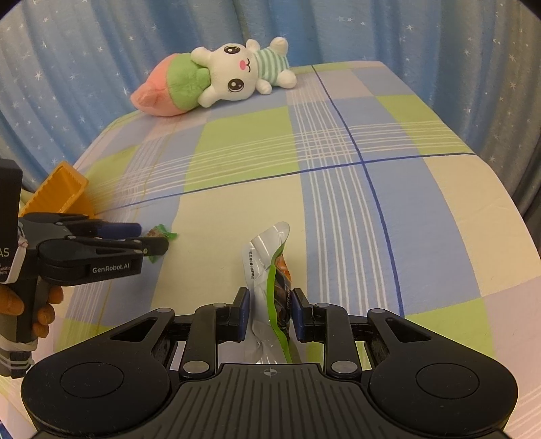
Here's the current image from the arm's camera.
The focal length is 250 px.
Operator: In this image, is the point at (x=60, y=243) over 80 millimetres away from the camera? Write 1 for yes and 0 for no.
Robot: 1
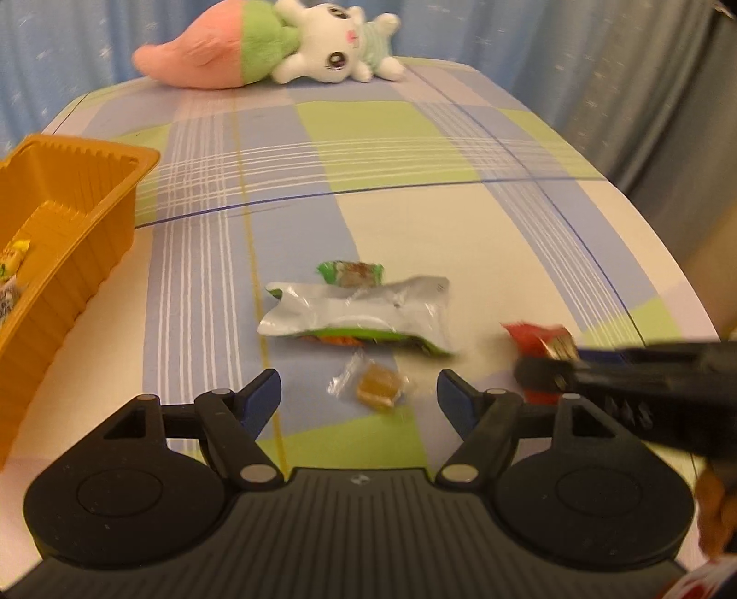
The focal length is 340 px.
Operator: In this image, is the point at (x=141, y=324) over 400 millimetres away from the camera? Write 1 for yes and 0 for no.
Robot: 0
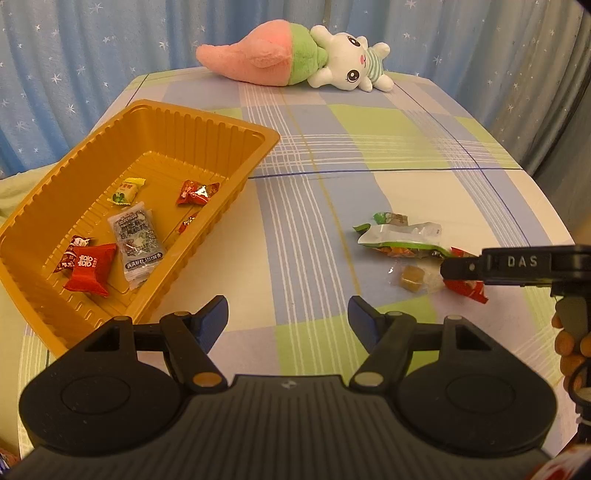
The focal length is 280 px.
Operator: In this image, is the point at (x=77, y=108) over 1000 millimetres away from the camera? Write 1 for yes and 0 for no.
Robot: 0
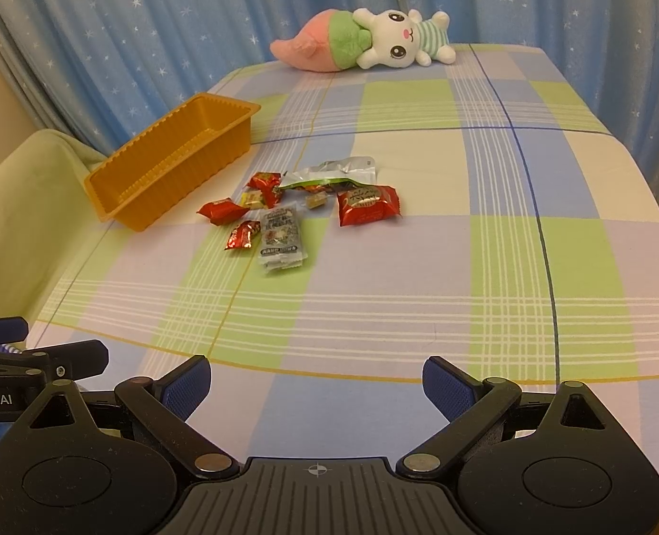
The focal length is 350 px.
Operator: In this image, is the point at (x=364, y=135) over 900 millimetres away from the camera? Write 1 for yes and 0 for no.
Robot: 0
